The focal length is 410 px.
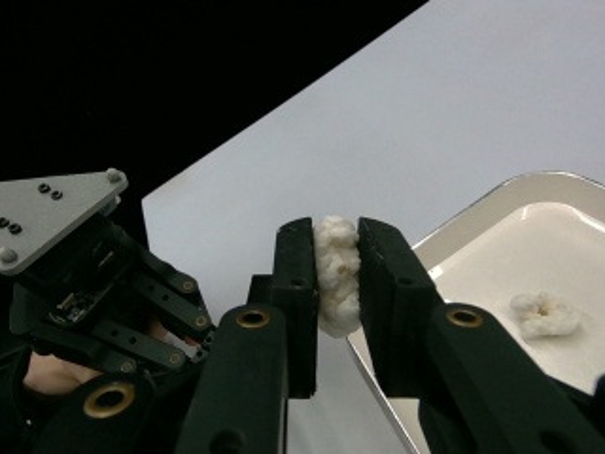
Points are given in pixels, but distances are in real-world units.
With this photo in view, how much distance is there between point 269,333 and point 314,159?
0.336 m

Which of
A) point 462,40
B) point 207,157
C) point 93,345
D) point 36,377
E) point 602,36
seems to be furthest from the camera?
point 207,157

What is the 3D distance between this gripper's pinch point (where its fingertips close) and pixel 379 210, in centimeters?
19.4

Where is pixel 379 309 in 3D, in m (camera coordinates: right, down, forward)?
(0.015, 0.016, 0.081)

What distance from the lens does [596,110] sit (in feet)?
0.868

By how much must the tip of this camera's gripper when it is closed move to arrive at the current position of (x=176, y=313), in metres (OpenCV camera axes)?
(-0.071, 0.037, 0.094)

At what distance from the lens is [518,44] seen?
14.06 inches

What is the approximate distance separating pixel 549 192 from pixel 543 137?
63mm

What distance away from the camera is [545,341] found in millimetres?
184

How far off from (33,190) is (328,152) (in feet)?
0.868

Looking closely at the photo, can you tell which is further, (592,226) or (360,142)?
(360,142)

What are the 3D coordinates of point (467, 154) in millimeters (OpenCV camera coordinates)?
(118, -52, 294)

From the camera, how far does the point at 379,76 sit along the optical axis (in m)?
0.443

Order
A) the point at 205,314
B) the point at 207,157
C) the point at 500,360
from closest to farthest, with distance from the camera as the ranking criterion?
1. the point at 500,360
2. the point at 205,314
3. the point at 207,157

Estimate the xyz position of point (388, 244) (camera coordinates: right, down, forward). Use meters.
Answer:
(0.019, 0.004, 0.089)

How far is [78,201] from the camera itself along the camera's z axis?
170 millimetres

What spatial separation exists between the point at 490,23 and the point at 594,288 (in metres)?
0.322

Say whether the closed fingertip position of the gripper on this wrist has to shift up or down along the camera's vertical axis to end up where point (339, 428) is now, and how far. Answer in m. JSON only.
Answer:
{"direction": "down", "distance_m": 0.094}

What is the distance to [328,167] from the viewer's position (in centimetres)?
37.1

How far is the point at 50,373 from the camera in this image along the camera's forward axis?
0.751ft

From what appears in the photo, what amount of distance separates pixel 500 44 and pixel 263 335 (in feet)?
1.321

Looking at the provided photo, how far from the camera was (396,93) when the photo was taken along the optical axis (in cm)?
40.2

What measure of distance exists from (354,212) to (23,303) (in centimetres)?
21.3

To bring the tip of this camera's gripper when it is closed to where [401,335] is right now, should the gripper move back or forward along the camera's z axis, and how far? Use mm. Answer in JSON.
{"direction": "back", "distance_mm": 37}

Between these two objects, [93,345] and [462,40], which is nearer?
[93,345]

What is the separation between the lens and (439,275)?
0.235 metres
